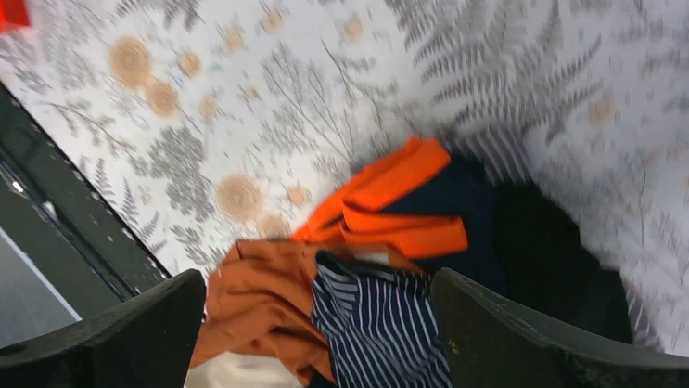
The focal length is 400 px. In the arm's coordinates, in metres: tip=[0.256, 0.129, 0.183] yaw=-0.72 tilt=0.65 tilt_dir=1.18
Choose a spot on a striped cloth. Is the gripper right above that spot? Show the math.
Striped cloth: pixel (375, 319)
Spot straight below the gripper: (366, 204)
Error right in the image: about 0.011 m
Error up in the image: about -0.070 m
Image right, in the arm's axes = (cos(yaw), sin(yaw)) = (cos(-0.72), sin(-0.72)) = (0.752, -0.659)
Image up, in the arm's axes = (-sin(yaw), cos(yaw)) = (0.659, 0.752)
Move = error right * image right + error up * image up = 0.011 * (0.752, -0.659) + (-0.070) * (0.659, 0.752) = (-0.038, -0.060) m
New position = tip + move = (0.256, 0.129) + (-0.038, -0.060) = (0.218, 0.069) m
Length of the move = sqrt((-0.038)^2 + (-0.060)^2) = 0.071 m
Lined up (within 0.02 m)? 0.071 >= 0.02, so no
